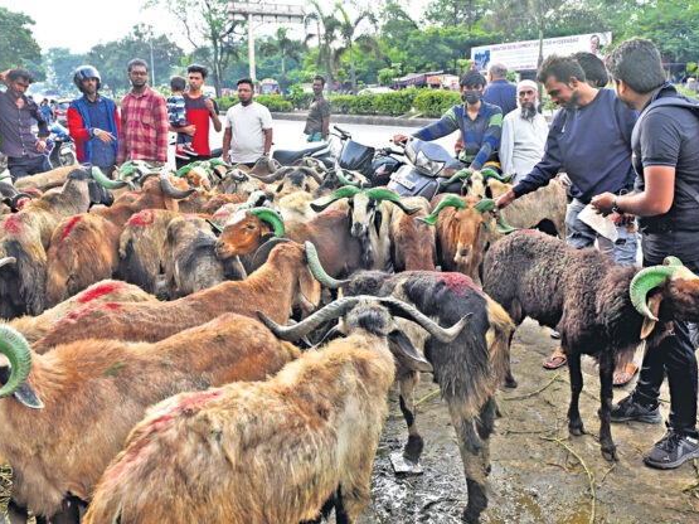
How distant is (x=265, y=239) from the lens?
5994 millimetres

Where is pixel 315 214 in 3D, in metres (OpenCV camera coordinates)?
(-0.37, -0.52, 7.20)

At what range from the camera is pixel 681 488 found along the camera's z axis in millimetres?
3966

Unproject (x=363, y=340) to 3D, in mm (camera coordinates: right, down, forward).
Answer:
(77, 428, 3574)

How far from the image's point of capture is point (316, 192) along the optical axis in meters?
8.43

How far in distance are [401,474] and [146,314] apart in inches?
76.2

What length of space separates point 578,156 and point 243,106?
6.06m

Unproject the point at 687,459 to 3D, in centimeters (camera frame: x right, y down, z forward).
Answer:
(220, 129, 420)

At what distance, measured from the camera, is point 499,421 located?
491 centimetres

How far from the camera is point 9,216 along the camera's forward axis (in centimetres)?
659

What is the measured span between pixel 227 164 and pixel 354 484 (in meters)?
7.36

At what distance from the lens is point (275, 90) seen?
71.6m

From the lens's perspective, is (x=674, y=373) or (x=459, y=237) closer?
(x=674, y=373)

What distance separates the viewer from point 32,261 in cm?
620

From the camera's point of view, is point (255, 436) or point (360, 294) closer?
point (255, 436)

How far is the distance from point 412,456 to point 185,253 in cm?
283

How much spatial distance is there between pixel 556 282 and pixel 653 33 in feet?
141

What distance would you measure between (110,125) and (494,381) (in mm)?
7447

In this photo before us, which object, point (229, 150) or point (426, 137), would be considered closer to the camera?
point (426, 137)

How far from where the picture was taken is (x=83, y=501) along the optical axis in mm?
3323

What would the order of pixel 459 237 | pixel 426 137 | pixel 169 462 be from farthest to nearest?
pixel 426 137, pixel 459 237, pixel 169 462

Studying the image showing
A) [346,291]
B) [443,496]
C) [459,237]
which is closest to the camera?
[443,496]

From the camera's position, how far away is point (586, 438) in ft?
15.1
